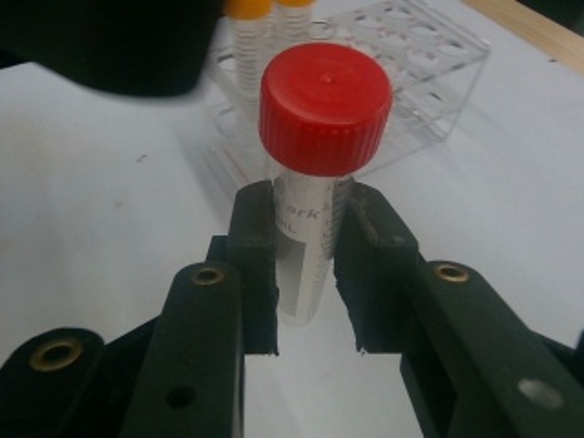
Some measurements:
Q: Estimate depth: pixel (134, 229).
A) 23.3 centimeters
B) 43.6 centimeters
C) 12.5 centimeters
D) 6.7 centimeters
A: A
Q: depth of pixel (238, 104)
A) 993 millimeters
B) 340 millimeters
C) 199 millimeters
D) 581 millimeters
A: C
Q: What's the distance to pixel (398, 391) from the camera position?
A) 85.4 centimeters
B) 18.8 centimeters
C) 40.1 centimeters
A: B
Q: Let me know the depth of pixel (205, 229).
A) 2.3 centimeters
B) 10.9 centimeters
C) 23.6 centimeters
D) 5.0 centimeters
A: C
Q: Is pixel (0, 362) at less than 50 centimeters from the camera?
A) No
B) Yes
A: B
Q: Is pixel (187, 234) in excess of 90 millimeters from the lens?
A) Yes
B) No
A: A
